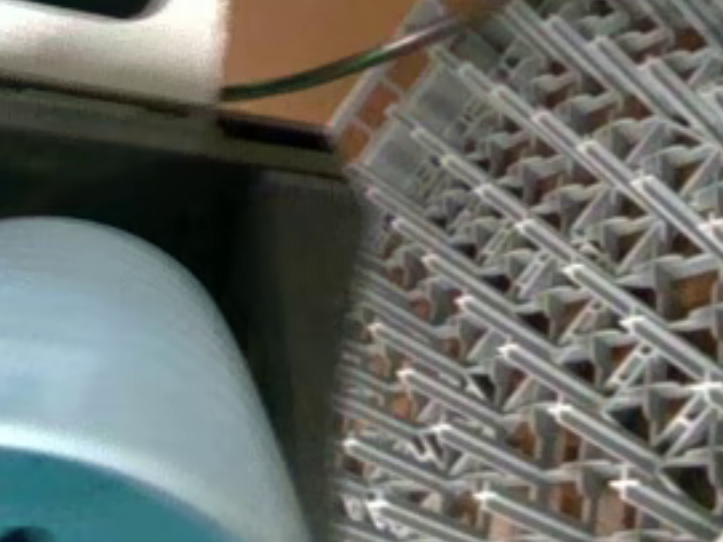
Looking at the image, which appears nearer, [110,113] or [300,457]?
[300,457]

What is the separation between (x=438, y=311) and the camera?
0.610 m

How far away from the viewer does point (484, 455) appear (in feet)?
1.664

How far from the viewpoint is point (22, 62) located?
0.459 feet

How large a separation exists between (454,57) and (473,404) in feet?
0.961

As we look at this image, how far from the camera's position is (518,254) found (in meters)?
0.576

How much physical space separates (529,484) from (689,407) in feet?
0.342

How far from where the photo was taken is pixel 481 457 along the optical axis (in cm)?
50.9

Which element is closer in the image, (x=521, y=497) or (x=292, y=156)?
(x=292, y=156)

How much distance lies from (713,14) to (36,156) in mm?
490

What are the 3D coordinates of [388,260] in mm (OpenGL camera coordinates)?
(21, 8, -657)

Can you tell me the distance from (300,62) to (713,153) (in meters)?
0.464

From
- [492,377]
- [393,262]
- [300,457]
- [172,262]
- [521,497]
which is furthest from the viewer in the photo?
[393,262]

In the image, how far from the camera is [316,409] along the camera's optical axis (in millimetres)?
118

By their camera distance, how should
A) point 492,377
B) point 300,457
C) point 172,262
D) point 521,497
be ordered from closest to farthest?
1. point 300,457
2. point 172,262
3. point 521,497
4. point 492,377

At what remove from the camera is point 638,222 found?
0.507m

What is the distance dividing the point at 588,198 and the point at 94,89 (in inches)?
17.82

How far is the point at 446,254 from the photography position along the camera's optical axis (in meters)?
0.625

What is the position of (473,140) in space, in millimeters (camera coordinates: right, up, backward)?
(88, 101, -667)

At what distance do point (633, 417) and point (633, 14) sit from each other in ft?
0.961

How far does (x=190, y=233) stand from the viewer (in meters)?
0.140

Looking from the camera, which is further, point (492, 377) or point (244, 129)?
point (492, 377)

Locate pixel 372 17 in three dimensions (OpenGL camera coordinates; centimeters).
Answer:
(1.2, 24.8, -84.6)
